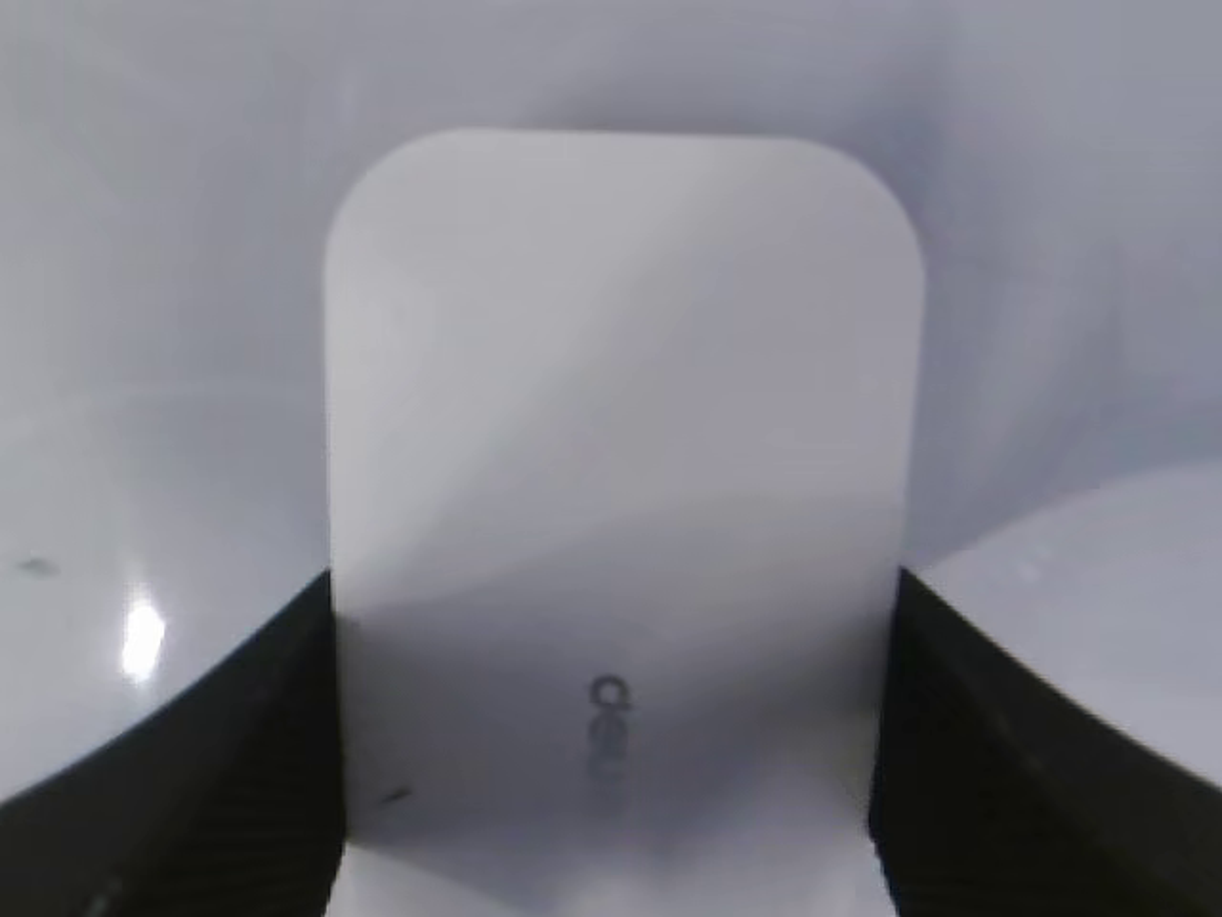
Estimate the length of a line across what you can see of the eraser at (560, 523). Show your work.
Physical size ≈ 6.0 cm
Edges: (331, 523), (904, 523)
Size in the image = 904 − 331 = 573 px
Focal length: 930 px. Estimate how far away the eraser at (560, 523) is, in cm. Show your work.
Distance = focal length × physical size / size in the image = 930 × 6.0 / 573 = 9.7 cm
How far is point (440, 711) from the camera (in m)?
0.102
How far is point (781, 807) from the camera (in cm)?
10.5
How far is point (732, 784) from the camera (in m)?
0.104
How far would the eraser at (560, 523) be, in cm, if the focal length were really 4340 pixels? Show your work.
Distance = focal length × physical size / size in the image = 4340 × 6.0 / 573 = 45.4 cm
